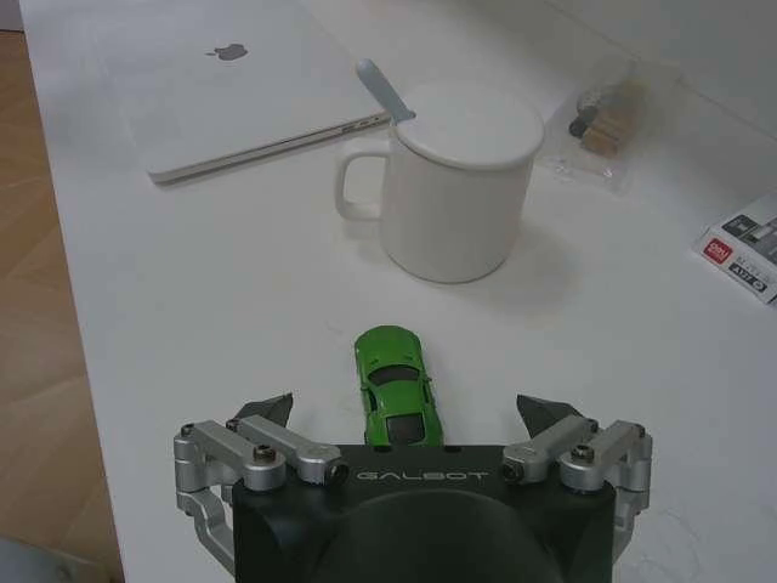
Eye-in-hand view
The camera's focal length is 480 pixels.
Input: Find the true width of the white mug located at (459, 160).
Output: 10.8 centimetres
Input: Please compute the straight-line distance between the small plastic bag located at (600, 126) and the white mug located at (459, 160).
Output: 23.1 centimetres
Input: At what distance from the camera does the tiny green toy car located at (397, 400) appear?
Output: 23.5 centimetres
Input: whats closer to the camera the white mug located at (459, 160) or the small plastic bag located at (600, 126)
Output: the white mug
